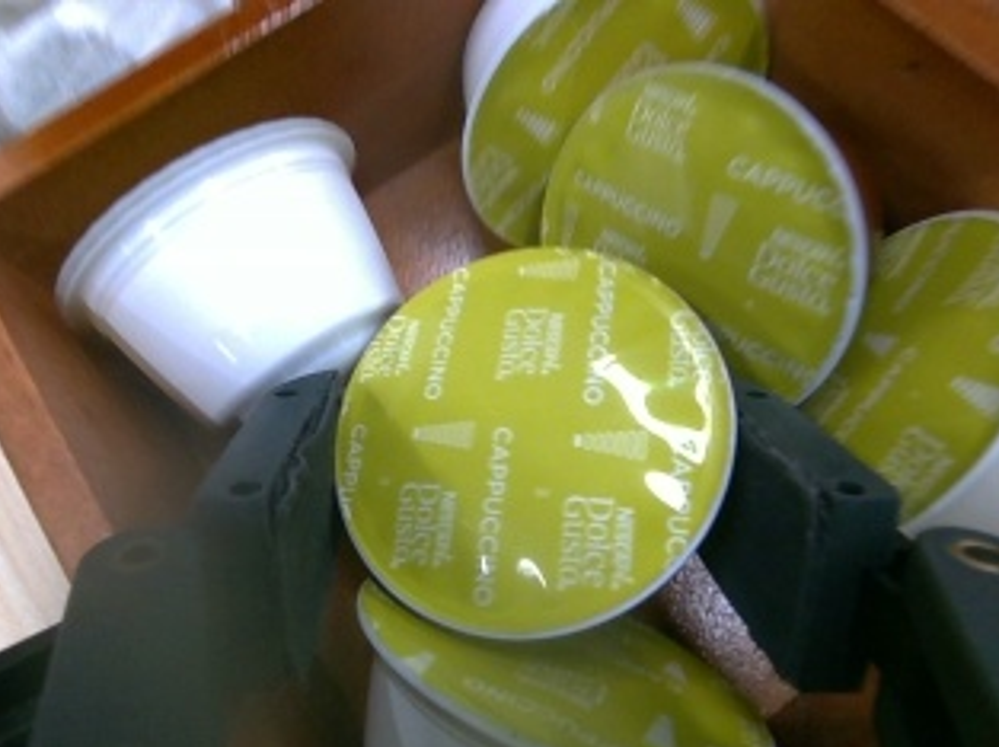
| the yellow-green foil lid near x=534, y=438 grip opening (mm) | 43 |
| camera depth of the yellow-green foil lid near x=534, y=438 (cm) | 7.5 |
